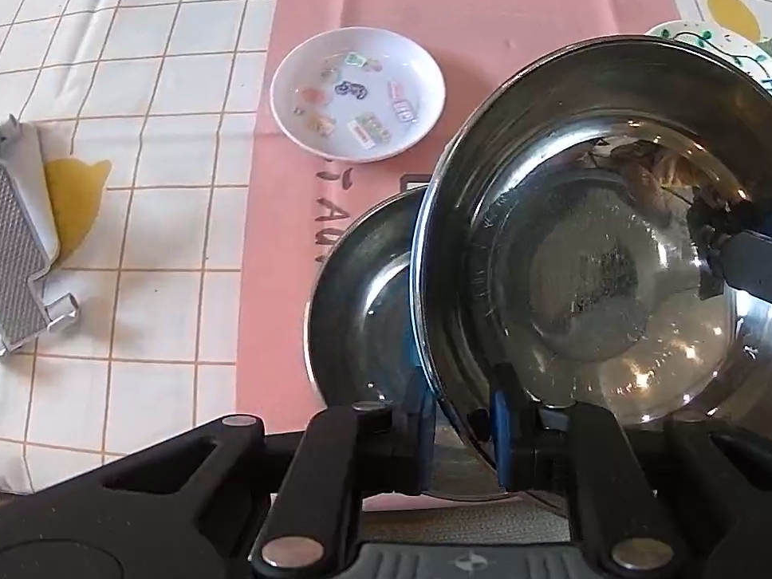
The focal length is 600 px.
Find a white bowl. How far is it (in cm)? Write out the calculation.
Pixel: (353, 95)
Endpoints: (269, 94), (444, 94)
Apparent size = 444 − 269 = 175 px
True size ≈ 9.9 cm
Distance from the camera = focal length × true size ÷ apparent size = 600 × 9.9 ÷ 175 = 33.9 cm
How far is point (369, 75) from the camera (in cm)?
34.3
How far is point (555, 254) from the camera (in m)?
0.18
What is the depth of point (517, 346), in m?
0.17
